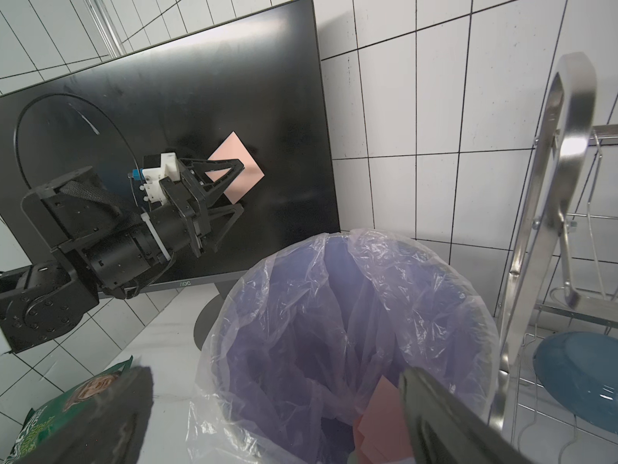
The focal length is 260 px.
<question>What's the depth of point column 321, row 271 in this frame?</question>
<answer>Roughly 359 millimeters</answer>
<question>What's the depth of point column 240, row 411 in this frame?</question>
<answer>Roughly 208 millimeters</answer>
<question>What's the depth of point column 550, row 72 in this frame?</question>
<answer>Roughly 339 millimeters</answer>
